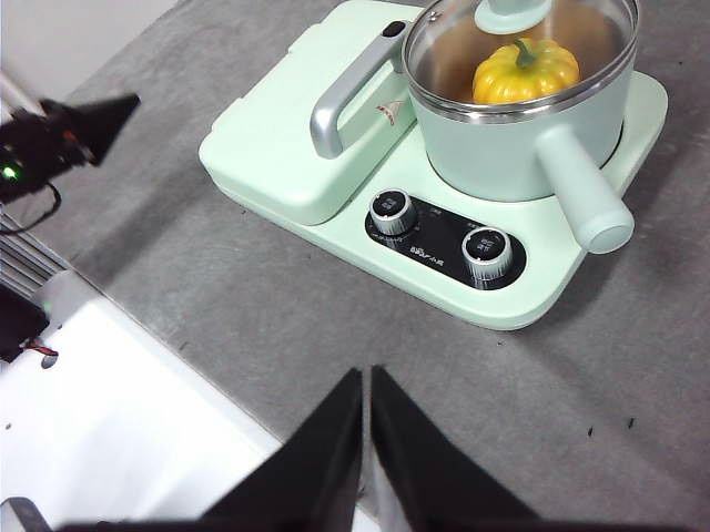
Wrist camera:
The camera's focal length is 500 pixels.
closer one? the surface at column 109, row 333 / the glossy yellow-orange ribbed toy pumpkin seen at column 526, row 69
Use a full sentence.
Of the surface at column 109, row 333 and the glossy yellow-orange ribbed toy pumpkin seen at column 526, row 69, the shallower in depth is the glossy yellow-orange ribbed toy pumpkin seen at column 526, row 69.

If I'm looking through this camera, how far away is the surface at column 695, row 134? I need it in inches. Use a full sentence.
The surface at column 695, row 134 appears at a camera distance of 17.0 in.

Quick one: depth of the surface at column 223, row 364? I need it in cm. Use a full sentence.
In this image, the depth of the surface at column 223, row 364 is roughly 44.3 cm.

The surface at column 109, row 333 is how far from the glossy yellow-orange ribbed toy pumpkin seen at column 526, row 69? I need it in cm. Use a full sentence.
In the real scene, the glossy yellow-orange ribbed toy pumpkin seen at column 526, row 69 and the surface at column 109, row 333 are separated by 45.1 cm, point to point.

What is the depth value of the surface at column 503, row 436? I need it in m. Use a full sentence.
In camera coordinates, the surface at column 503, row 436 has a depth of 0.344 m.

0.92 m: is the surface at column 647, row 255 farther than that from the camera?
nope

